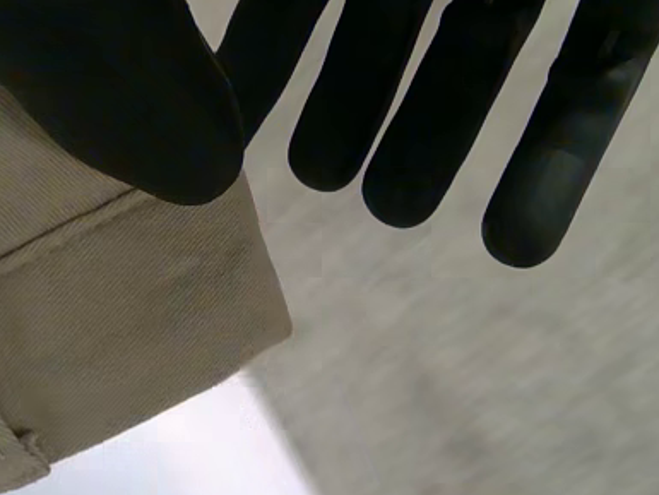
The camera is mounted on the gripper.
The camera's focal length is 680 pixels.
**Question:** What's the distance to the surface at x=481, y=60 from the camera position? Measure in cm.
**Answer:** ~12.9 centimetres

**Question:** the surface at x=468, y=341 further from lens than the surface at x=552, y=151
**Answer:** yes

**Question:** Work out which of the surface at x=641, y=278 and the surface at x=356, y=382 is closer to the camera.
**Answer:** the surface at x=641, y=278

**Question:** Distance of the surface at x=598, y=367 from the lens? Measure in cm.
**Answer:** ~59.2 centimetres

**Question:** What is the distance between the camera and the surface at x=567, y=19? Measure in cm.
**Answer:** ~60.5 centimetres

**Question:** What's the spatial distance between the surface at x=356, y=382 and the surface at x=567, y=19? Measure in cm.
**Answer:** ~39.1 centimetres

